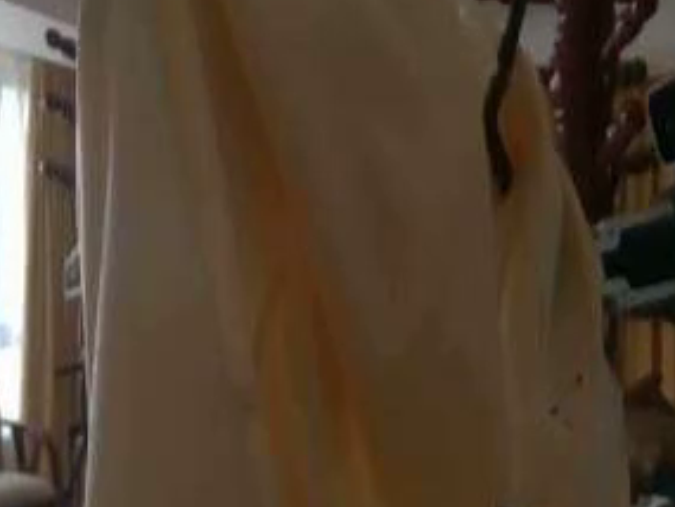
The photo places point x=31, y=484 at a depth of 402.8 centimeters.
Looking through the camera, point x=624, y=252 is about 47.1 centimeters away.
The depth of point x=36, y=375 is 502.9 centimeters.
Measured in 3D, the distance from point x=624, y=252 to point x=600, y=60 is 59.8 centimeters.
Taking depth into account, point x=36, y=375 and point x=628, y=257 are 510.1 centimeters apart.
